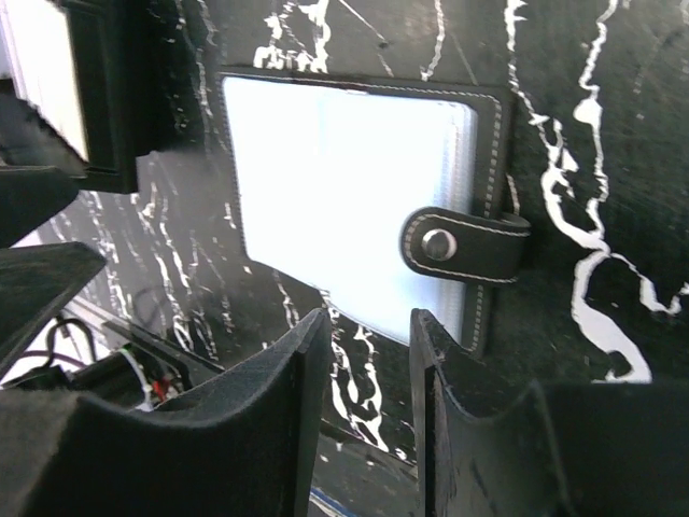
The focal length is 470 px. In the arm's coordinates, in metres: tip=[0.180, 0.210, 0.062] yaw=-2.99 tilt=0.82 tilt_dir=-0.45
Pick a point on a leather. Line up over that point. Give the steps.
Leather: pixel (483, 261)
Where the gripper would land: (442, 274)
Offset right in the image ≈ 0.024 m
Offset up in the image ≈ 0.018 m
Image right, in the arm's axes = (cos(yaw), sin(yaw)) = (cos(-2.99), sin(-2.99)) = (-0.989, -0.151)
Image up, in the arm's axes = (-sin(yaw), cos(yaw)) = (0.151, -0.989)
Move = offset right × image right + offset up × image up = 0.024 × (-0.989, -0.151) + 0.018 × (0.151, -0.989) = (-0.021, -0.021) m
Goal = tip + move = (0.180, 0.210) + (-0.021, -0.021) = (0.159, 0.189) m
Distance to move = √((-0.021)² + (-0.021)²) = 0.030 m
Lined up before moving (within 0.02 m)? 0.030 ≥ 0.02, so no
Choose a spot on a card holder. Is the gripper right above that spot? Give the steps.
Card holder: pixel (465, 199)
Where the gripper would land: (442, 274)
Offset right in the image ≈ 0.007 m
Offset up in the image ≈ 0.030 m
Image right, in the arm's axes = (cos(yaw), sin(yaw)) = (cos(-2.99), sin(-2.99)) = (-0.989, -0.151)
Image up, in the arm's axes = (-sin(yaw), cos(yaw)) = (0.151, -0.989)
Move = offset right × image right + offset up × image up = 0.007 × (-0.989, -0.151) + 0.030 × (0.151, -0.989) = (-0.002, -0.031) m
Goal = tip + move = (0.180, 0.210) + (-0.002, -0.031) = (0.178, 0.179) m
Distance to move = √((-0.002)² + (-0.031)²) = 0.031 m
Lined up (within 0.02 m)? 0.031 ≥ 0.02, so no
